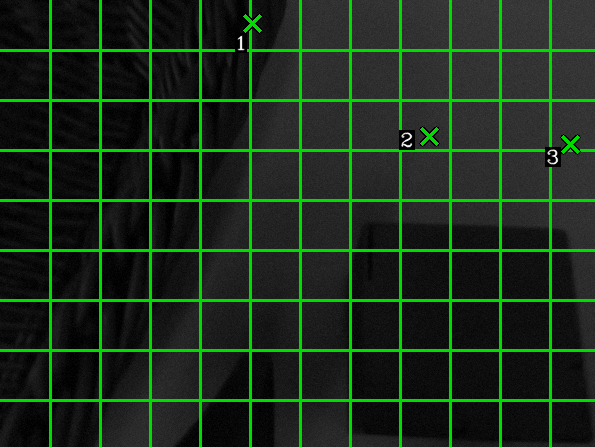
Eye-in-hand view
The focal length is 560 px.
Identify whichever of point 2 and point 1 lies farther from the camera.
Point 2.
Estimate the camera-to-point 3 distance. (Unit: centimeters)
Roughly 20 cm.
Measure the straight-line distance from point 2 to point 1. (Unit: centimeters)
Roughly 9 cm.
